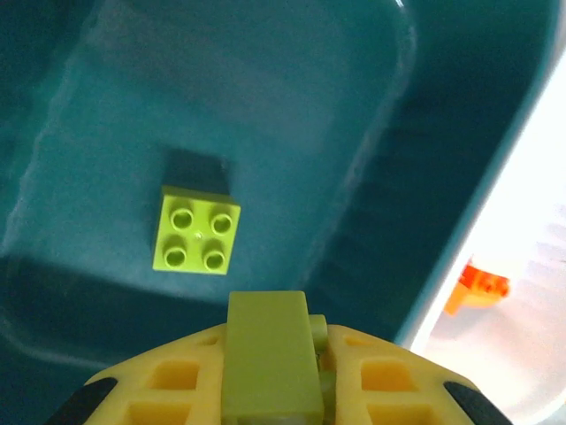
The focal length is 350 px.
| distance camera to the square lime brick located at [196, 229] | 142 mm. |
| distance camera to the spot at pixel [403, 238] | 154 mm. |
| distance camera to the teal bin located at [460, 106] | 151 mm. |
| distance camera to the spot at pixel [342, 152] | 178 mm. |
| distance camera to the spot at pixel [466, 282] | 206 mm. |
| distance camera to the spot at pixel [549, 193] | 250 mm. |
